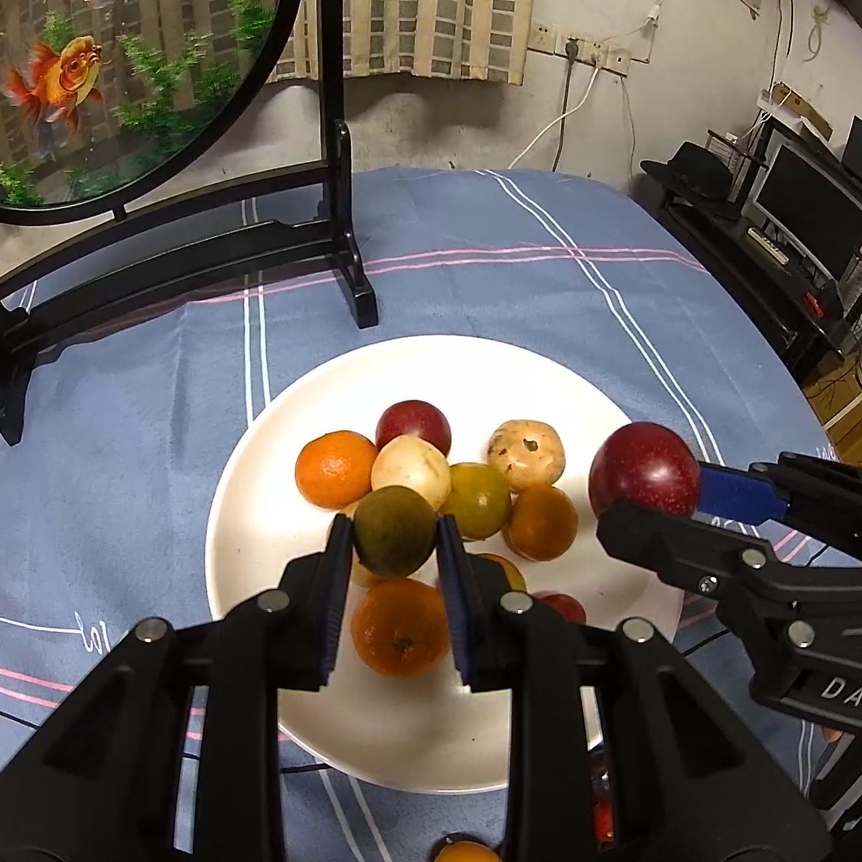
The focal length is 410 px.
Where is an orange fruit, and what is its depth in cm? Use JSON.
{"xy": [331, 471], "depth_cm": 19.1}
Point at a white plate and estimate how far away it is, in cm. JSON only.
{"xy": [424, 735], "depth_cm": 14.9}
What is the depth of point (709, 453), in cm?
23.8
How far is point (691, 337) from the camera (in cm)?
29.9
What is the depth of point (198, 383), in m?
0.272
